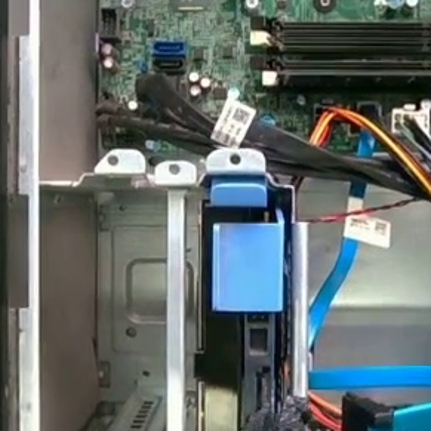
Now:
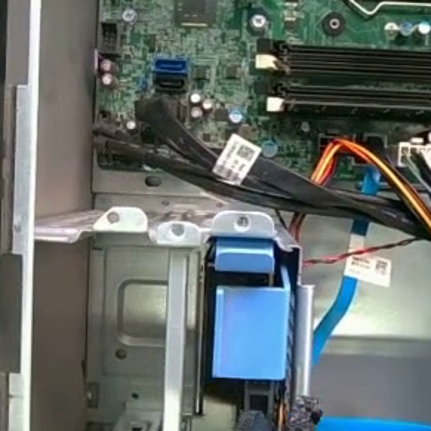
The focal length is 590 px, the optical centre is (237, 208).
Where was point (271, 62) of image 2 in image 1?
[265, 39]
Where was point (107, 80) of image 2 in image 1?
[108, 64]
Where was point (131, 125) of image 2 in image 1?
[132, 105]
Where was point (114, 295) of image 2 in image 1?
[123, 274]
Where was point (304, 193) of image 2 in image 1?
[301, 155]
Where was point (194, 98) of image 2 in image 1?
[193, 77]
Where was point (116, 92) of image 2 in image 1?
[117, 76]
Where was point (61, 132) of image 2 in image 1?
[65, 108]
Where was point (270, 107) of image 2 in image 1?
[265, 81]
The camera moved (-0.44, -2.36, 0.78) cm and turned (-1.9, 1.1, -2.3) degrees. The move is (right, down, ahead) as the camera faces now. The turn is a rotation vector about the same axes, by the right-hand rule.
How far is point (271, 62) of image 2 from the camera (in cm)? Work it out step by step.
Match in image 1: (265, 39)
Lens distortion: small
Corrected for the turn = (265, 39) rotated by (1.9, -1.1, 2.3) degrees = (261, 19)
Parallax in y = 19 - 62 = -43 px
Pixels from centre = 19 - 208 = -189 px
Depth = (focal length * move down - pixels from centre * move ahead) / parallax = (590 * (-2.36) - (-189) * 0.78) / (-43) = (-1392.4 - (-147.42)) / (-43) = -1244.98 / (-43) = 29.0 cm
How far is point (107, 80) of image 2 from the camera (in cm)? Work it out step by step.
Match in image 1: (108, 64)
Lens distortion: small
Corrected for the turn = (108, 64) rotated by (1.9, -1.1, 2.3) degrees = (101, 37)
Parallax in y = 37 - 80 = -43 px
Pixels from centre = 37 - 208 = -171 px
Depth = (focal length * move down - pixels from centre * move ahead) / parallax = (590 * (-2.36) - (-171) * 0.78) / (-43) = (-1392.4 - (-133.38)) / (-43) = -1259.02 / (-43) = 29.3 cm
